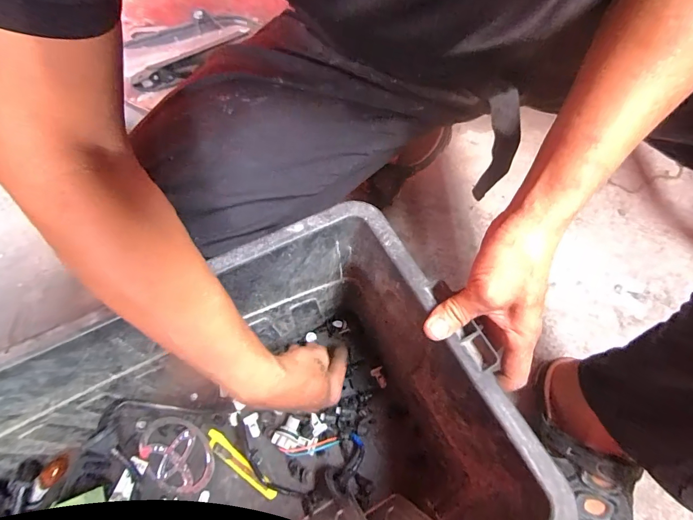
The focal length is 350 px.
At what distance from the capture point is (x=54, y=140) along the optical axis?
19.3cm

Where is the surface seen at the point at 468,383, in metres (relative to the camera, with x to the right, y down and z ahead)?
(0.098, 0.099, 0.282)

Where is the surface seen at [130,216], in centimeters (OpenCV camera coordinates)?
(-14.2, -2.9, 23.2)

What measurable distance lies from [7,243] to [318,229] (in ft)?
2.049

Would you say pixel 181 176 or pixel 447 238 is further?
pixel 447 238

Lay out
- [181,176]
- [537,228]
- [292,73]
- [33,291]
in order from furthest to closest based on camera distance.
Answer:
[33,291], [292,73], [181,176], [537,228]

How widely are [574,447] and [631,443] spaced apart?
0.064 metres

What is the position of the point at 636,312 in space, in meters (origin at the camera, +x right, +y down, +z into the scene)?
(0.453, 0.082, 0.549)

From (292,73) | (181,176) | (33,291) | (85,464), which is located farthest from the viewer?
(33,291)

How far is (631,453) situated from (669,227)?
45.3cm

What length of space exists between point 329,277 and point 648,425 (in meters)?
0.349

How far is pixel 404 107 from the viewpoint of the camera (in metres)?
0.366

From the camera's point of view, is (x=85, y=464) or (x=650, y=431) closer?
(x=650, y=431)

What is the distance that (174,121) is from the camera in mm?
321

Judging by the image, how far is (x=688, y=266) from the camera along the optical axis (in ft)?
1.891

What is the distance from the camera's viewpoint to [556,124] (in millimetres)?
271

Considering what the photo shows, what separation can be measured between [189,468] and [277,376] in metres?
0.227

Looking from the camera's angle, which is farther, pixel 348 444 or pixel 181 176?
pixel 348 444

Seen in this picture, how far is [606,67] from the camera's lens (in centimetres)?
23.9

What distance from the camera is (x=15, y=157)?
19.5 cm

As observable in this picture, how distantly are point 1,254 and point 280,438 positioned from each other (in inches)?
22.88

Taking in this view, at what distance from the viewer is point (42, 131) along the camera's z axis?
18.8 cm

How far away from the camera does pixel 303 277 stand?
15.95 inches
